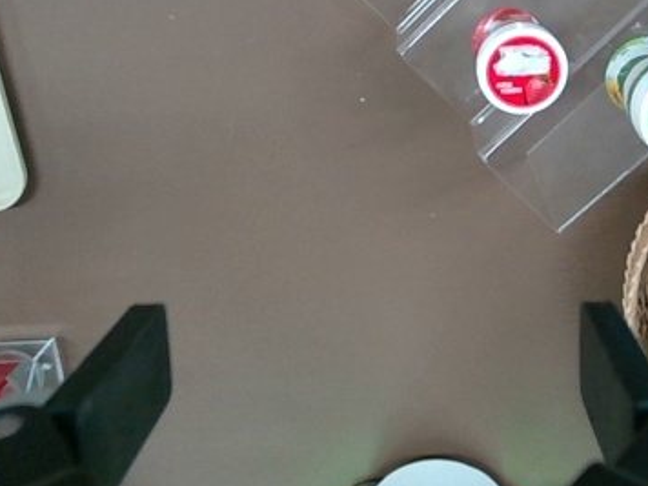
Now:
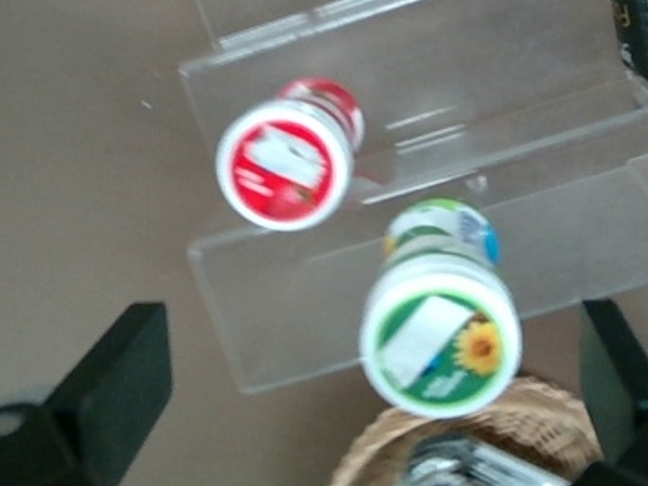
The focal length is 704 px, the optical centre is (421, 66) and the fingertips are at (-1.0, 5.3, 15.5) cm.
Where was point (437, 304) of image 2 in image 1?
out of view
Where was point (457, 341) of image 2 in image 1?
out of view
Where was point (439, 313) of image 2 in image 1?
out of view
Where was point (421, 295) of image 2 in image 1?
out of view
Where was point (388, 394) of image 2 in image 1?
out of view
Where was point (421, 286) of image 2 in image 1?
out of view
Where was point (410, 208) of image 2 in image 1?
[613, 56]
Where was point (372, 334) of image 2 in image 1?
[646, 127]
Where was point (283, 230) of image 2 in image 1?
[540, 109]
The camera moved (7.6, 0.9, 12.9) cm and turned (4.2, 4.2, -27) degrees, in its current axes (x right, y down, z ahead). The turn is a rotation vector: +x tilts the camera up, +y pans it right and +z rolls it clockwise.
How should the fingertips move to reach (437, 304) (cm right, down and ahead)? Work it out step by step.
Match in image 1: out of view, so can't triangulate
Estimated depth ≈ 23.8 cm
Right of the camera = (x - centre x) * depth / focal length = (437 - 421) * 23.8 / 704 = 0.5 cm
Down from the camera = (y - centre y) * depth / focal length = (304 - 66) * 23.8 / 704 = 8.0 cm
From the fingertips = (right, down, depth) - fingertips = (0.5, 8.0, 23.8) - (-1.0, 5.3, 15.5) = (1.5, 2.7, 8.3) cm
Between the fingers? no
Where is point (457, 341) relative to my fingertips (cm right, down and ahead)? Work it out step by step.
Match in image 1: out of view, so can't triangulate
Estimated depth ≈ 24.0 cm
Right of the camera = (x - centre x) * depth / focal length = (457 - 421) * 24.0 / 704 = 1.2 cm
Down from the camera = (y - centre y) * depth / focal length = (341 - 66) * 24.0 / 704 = 9.4 cm
From the fingertips = (right, down, depth) - fingertips = (1.2, 9.4, 24.0) - (-1.0, 5.3, 15.5) = (2.2, 4.1, 8.5) cm
Between the fingers? no
